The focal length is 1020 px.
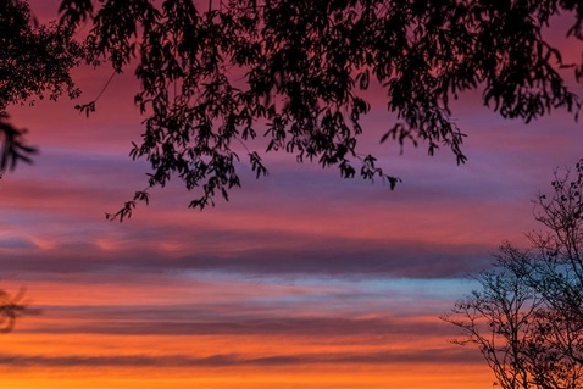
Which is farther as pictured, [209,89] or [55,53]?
[55,53]

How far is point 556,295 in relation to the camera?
21824 millimetres

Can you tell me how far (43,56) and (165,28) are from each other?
8.07 metres

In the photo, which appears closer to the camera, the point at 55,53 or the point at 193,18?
the point at 193,18

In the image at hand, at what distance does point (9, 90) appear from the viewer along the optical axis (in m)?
20.2

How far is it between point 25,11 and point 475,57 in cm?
1074

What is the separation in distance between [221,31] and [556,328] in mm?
12668

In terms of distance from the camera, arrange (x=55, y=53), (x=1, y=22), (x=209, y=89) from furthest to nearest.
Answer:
(x=55, y=53) > (x=1, y=22) > (x=209, y=89)

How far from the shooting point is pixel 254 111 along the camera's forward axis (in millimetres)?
12036

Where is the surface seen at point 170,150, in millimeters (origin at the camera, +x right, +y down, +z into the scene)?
(-1446, -524, 12209)

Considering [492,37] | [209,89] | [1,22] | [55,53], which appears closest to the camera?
[492,37]

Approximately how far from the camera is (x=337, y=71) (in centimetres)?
1138

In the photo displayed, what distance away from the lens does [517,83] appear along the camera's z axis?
9.85m

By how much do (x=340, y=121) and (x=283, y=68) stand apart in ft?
2.92

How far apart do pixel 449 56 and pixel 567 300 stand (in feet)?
40.4

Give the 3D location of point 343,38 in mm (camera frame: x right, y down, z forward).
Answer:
(572, -1721, 11218)

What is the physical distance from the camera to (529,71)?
32.1ft

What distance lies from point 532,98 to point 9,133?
6.08 meters

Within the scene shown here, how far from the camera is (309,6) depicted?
11.1 metres

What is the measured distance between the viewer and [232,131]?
12131mm

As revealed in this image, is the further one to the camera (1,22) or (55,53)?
(55,53)

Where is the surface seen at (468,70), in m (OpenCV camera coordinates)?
(1.85, -1.29, 10.56)

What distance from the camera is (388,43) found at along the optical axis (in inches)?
436
